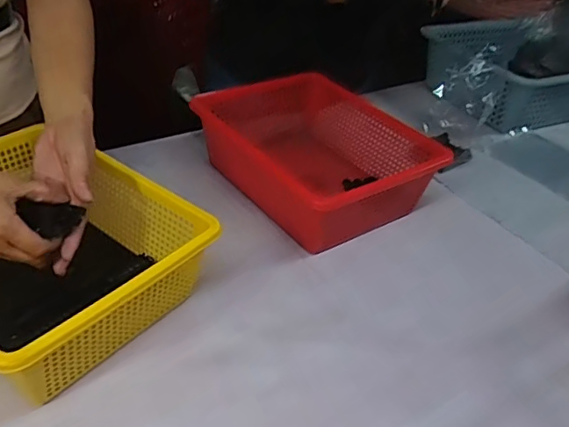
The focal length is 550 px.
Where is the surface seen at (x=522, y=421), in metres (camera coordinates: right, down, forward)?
(0.223, 0.195, 0.514)

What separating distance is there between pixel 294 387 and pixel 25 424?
0.236 metres

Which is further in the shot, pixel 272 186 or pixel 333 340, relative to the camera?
pixel 272 186

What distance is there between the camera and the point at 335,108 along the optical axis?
0.849 m

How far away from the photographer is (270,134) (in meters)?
0.848

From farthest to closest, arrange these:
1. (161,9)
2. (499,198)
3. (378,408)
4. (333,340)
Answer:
(161,9)
(499,198)
(333,340)
(378,408)

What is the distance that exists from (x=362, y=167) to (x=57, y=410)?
0.532m

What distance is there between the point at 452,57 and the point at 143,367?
0.861 meters

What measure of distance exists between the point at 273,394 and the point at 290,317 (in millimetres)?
117

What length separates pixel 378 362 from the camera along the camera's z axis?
562mm

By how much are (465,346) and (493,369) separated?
0.038 m

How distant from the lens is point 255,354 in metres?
0.554

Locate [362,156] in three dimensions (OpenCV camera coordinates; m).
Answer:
(0.117, -0.086, 0.829)

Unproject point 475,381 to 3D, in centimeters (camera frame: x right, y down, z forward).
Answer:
(19.0, 16.7, 54.7)

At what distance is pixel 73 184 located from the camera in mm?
537

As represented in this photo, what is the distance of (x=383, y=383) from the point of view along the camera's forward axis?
0.538 m

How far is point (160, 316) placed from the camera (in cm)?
56.7

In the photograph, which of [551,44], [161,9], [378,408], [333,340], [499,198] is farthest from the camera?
[161,9]

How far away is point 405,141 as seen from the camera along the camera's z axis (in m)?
0.784

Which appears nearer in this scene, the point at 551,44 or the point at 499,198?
the point at 499,198

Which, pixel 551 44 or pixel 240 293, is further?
pixel 551 44

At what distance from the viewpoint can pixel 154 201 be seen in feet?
1.956

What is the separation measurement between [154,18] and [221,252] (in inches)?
40.95
